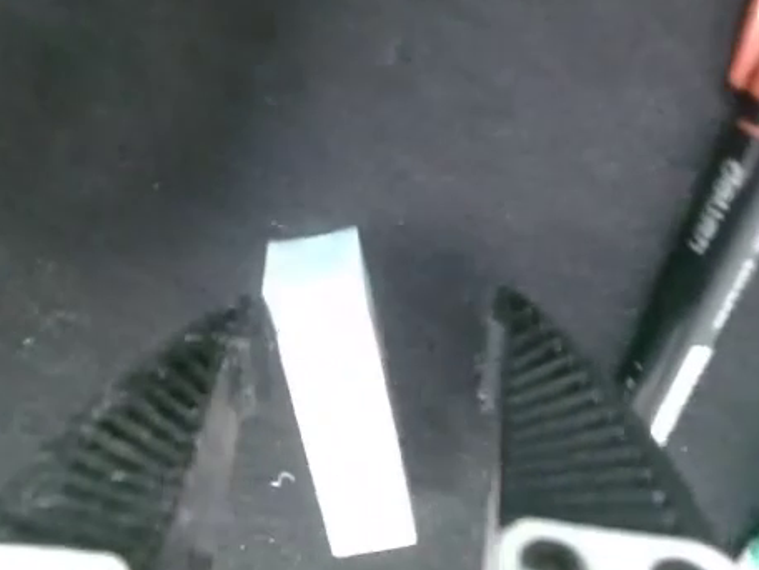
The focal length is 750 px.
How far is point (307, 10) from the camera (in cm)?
10.9
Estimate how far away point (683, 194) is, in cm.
12.0
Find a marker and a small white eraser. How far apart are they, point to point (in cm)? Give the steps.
Marker: pixel (756, 184), depth ≈ 10.7 cm
Small white eraser: pixel (335, 394), depth ≈ 12.1 cm
Gap across the image ≈ 6.8 cm
Depth gap = 12.1 − 10.7 = 1.4 cm
Total distance = √(gap across the image² + depth gap²) = √(6.8² + 1.4²) = 6.9 cm
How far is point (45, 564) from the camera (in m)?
0.07
